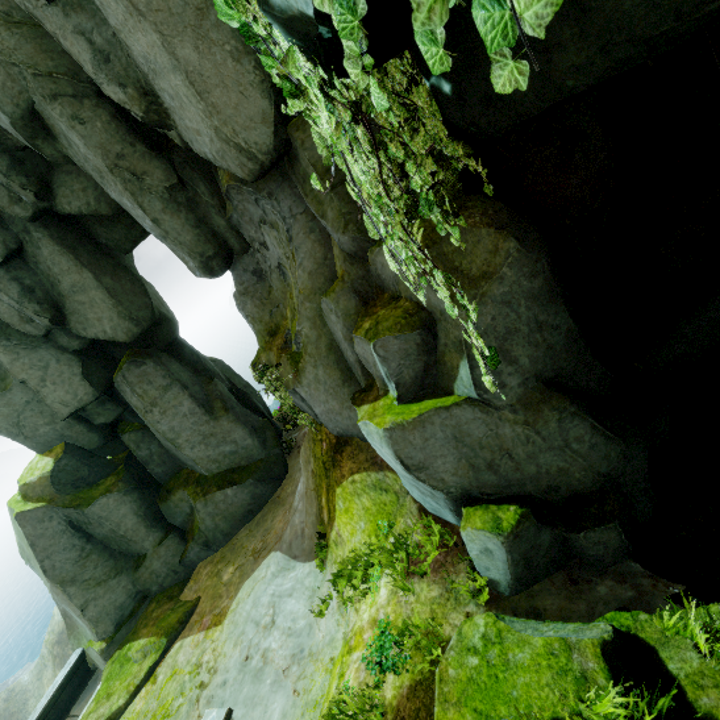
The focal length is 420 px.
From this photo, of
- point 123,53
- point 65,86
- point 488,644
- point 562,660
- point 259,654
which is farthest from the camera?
point 259,654

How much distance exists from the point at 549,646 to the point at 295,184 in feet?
26.7

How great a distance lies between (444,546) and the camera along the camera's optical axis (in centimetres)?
684

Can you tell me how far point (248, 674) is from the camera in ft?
29.8

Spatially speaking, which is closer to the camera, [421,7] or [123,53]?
[421,7]

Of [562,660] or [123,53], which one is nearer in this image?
[562,660]

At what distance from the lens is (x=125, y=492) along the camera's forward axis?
49.0 ft

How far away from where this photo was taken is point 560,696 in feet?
13.4

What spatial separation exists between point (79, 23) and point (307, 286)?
5.59 meters

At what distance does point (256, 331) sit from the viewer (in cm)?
1125

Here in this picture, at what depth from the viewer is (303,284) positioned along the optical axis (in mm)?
8708

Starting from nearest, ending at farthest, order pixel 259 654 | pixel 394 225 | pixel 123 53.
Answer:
pixel 394 225, pixel 123 53, pixel 259 654

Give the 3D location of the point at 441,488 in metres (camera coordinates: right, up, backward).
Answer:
(1.21, -1.90, -6.15)

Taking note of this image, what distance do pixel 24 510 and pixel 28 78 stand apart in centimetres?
1280

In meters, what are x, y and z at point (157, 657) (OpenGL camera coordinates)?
(-5.63, -8.29, -11.62)

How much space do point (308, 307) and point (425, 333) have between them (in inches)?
143

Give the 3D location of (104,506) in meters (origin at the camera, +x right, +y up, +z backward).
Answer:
(-8.82, -5.06, -14.56)

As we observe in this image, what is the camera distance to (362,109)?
2.85 m

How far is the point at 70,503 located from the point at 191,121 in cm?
1349

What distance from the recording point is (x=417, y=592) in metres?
6.50

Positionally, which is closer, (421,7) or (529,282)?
(421,7)

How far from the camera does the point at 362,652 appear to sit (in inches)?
263

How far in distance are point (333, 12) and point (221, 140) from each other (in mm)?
6595
